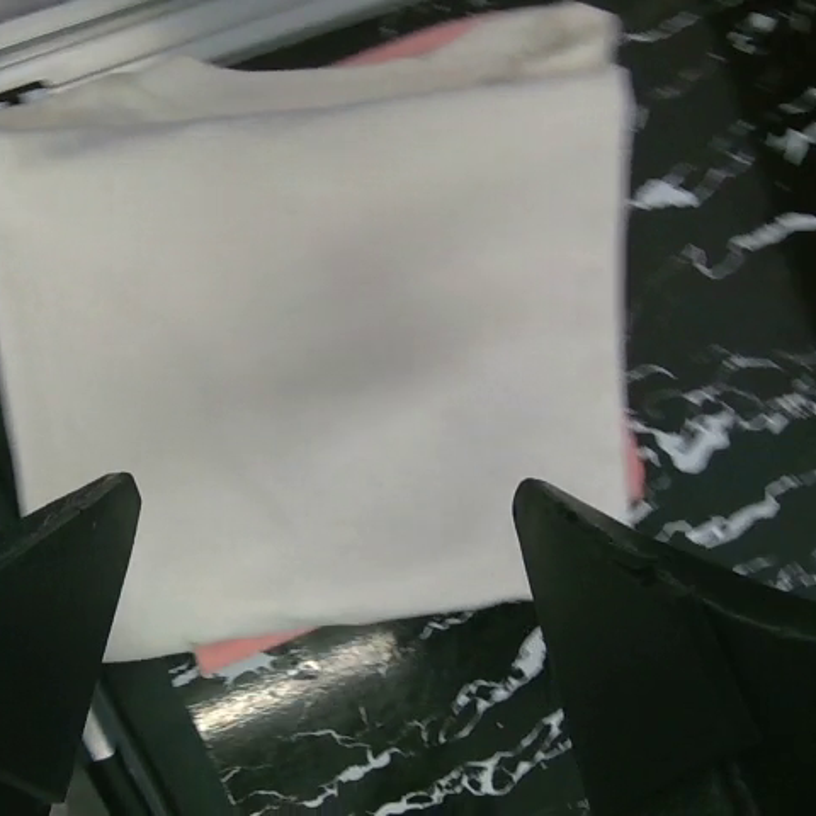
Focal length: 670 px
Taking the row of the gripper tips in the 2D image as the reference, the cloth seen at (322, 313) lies above it.
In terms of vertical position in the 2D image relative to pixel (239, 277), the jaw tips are further down.
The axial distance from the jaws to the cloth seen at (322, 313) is 12.5 centimetres.
